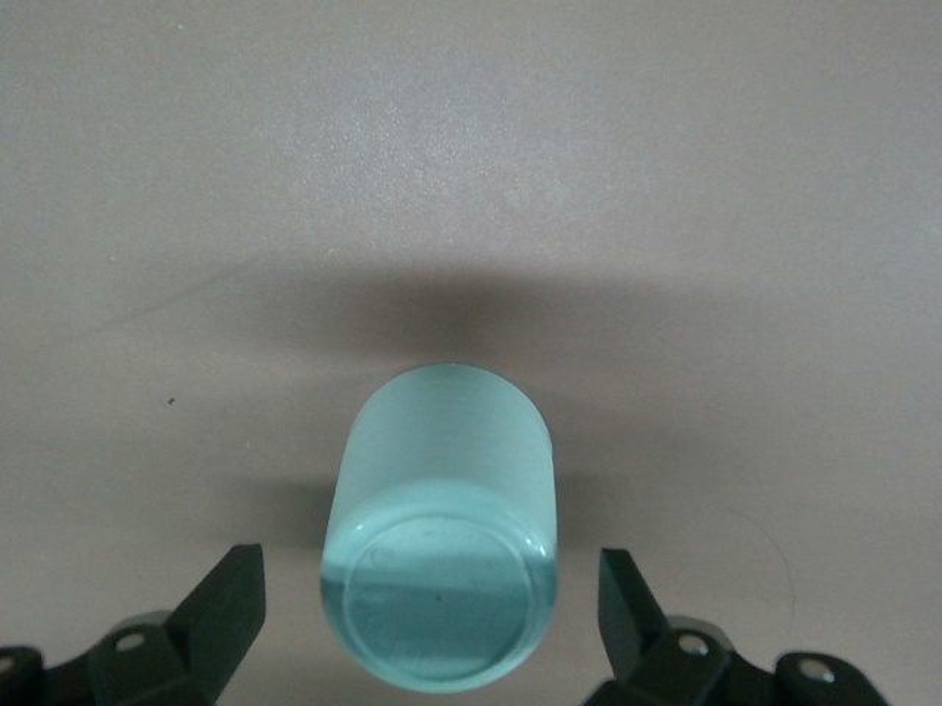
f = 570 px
### Determine whether the light blue cup is within 0.023 m of the end-effector fingertips. Answer in JSON.
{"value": false}

